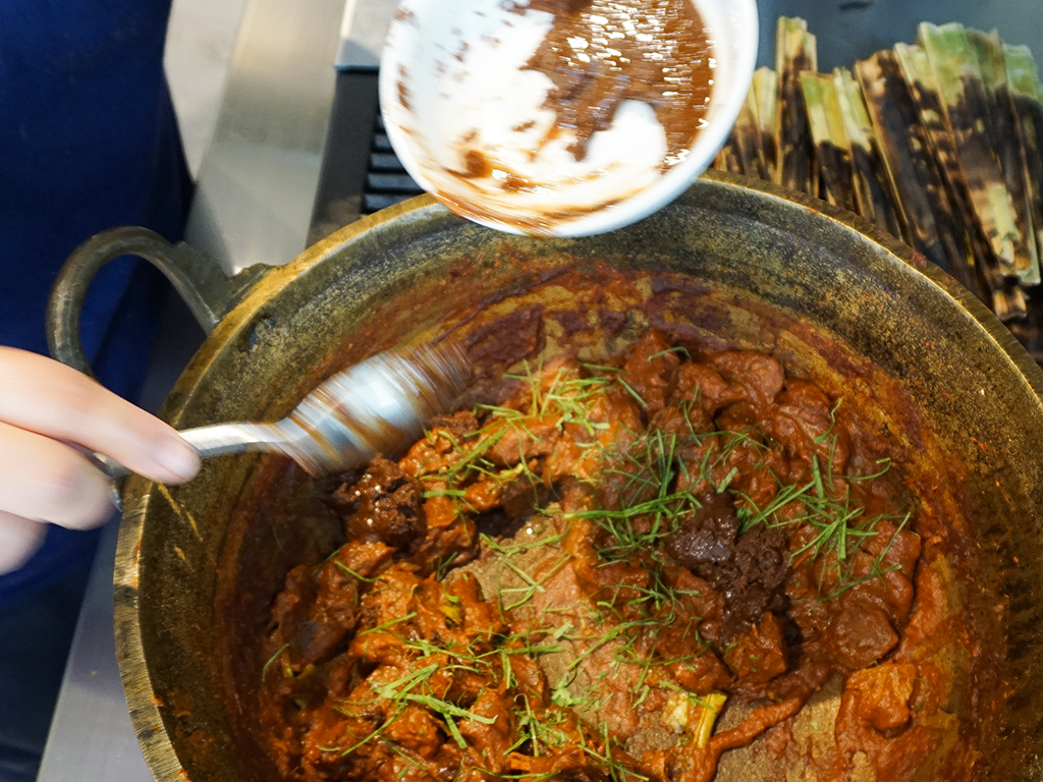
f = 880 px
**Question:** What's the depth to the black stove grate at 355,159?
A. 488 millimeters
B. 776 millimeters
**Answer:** A

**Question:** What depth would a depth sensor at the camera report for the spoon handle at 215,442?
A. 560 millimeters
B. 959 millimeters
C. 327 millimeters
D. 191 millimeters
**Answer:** C

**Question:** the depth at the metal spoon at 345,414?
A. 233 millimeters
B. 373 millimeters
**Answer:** B

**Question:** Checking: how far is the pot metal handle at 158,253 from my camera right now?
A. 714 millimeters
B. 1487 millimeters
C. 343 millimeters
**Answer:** C

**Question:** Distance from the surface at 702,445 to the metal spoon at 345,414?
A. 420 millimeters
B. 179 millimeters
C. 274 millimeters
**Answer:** B

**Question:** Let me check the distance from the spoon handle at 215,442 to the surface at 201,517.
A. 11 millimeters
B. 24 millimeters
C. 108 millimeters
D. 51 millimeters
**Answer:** D

